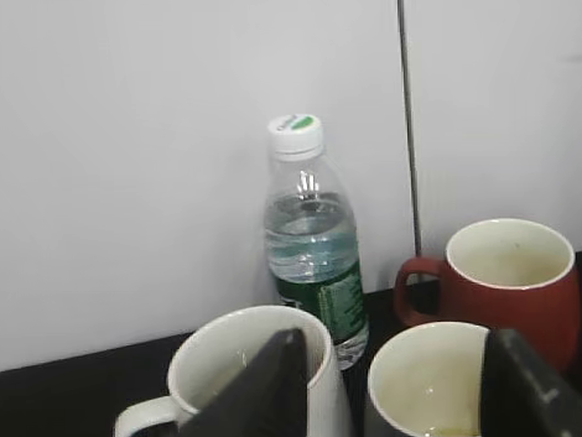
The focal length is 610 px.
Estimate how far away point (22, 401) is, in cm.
41.1
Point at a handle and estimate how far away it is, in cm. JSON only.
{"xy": [159, 410], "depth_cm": 30.0}
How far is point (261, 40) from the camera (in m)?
0.386
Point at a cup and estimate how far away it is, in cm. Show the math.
Position in the image: (505, 272)
Opposite edges: (418, 257), (579, 306)
Size in pixels = sqrt((579 - 418)^2 + (306 - 257)^2) = 168 px
True size ≈ 10.5 cm
Depth = focal length * true size / size in pixels = 610 * 10.5 / 168 = 38.1 cm
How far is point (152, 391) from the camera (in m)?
0.407
